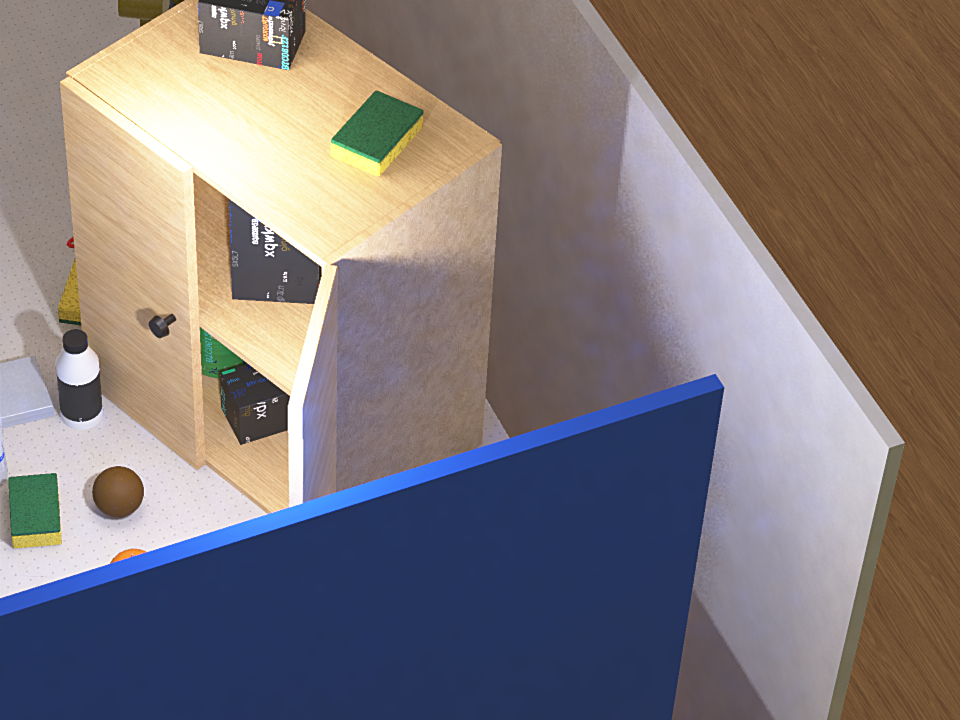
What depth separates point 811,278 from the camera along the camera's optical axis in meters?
4.692

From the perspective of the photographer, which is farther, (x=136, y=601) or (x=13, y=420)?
(x=13, y=420)

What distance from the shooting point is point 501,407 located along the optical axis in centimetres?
428.3

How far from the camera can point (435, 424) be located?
11.129 ft

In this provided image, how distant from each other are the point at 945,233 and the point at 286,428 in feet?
5.465

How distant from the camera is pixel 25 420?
3.501 metres

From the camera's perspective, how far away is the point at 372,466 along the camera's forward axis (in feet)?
10.925

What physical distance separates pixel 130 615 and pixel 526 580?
45.5 centimetres

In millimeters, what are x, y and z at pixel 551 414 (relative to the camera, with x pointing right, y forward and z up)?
(103, 4080, -78)

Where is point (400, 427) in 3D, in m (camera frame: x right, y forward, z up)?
(-0.093, 3.329, -0.079)

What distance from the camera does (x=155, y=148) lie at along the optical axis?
3.115 metres

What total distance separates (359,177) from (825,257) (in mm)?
1777

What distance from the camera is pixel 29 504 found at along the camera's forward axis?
337.9cm

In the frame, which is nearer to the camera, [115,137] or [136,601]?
[136,601]

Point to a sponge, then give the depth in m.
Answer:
[34, 510], 3.374 m

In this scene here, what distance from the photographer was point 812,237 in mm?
4757

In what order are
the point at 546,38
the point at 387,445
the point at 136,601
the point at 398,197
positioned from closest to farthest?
the point at 136,601 < the point at 398,197 < the point at 387,445 < the point at 546,38

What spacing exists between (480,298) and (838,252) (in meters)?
1.557
